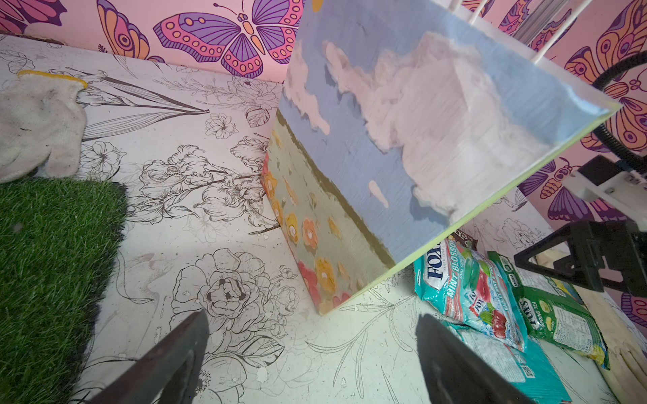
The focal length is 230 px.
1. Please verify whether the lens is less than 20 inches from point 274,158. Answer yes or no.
yes
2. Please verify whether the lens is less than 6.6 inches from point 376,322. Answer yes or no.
no
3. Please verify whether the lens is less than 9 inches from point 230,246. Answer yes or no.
no
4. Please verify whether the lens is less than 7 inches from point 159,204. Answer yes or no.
no
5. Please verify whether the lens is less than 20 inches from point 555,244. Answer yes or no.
yes
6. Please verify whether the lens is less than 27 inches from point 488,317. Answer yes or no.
yes
